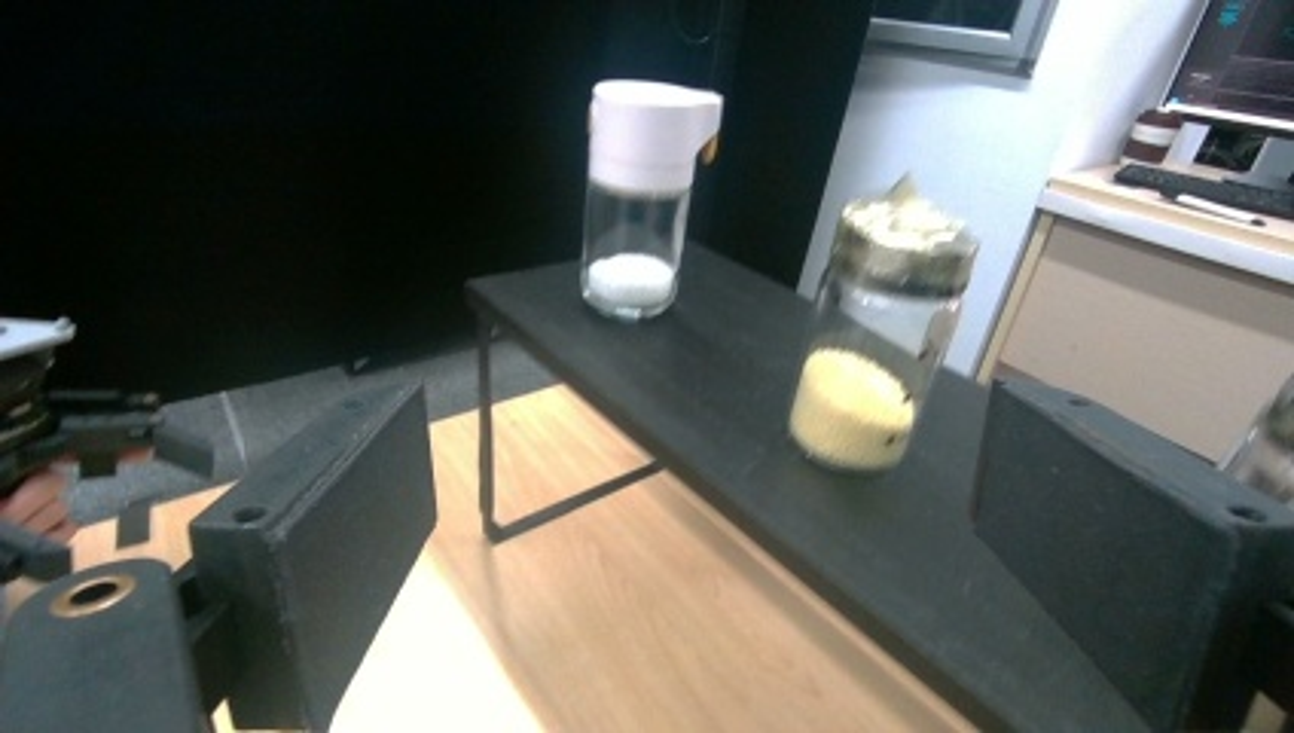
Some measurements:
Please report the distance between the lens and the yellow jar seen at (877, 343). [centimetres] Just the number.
26.8
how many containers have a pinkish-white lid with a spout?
just one container has a lid like that.
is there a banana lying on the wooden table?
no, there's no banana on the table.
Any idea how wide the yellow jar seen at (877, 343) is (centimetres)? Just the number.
5.5
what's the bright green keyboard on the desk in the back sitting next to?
the keyboard is actually black, and there's a white pen-like thing next to it.
